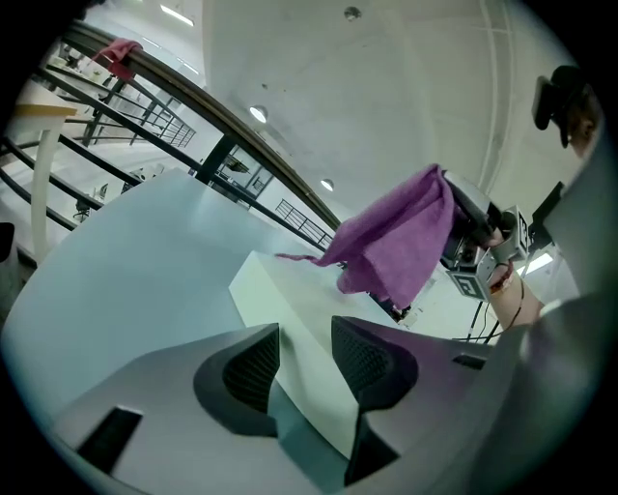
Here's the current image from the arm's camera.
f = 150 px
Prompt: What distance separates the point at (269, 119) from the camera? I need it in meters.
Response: 3.979

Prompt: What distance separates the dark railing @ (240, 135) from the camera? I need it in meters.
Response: 0.455

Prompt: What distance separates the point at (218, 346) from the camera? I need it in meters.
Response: 0.054

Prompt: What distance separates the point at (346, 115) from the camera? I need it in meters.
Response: 2.608

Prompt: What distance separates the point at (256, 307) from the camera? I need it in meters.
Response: 0.122

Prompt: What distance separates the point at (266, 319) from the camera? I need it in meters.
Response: 0.115

